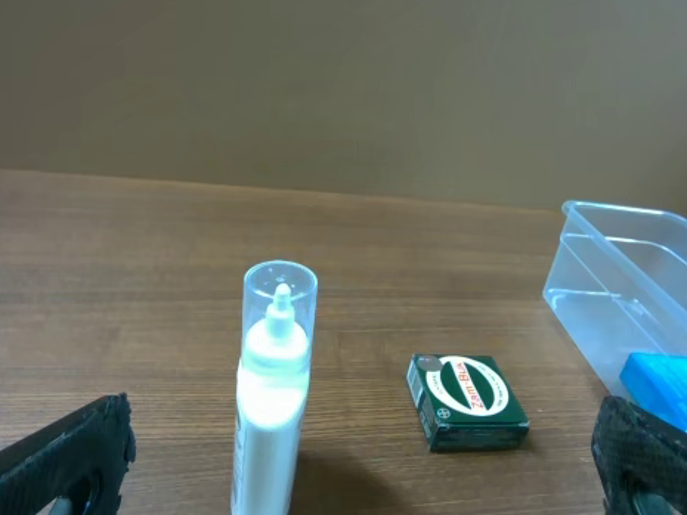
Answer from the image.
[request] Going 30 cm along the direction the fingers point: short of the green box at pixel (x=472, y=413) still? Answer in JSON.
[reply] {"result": false}
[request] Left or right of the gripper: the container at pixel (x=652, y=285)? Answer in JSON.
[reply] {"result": "right"}
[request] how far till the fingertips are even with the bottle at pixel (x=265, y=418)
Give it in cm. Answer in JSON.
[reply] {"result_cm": 6.2}
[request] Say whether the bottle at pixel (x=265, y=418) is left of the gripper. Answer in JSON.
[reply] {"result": true}
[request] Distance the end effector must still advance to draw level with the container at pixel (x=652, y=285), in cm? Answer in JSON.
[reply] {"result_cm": 21.5}
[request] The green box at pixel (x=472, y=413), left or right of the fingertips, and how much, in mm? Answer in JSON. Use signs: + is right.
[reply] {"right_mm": 67}
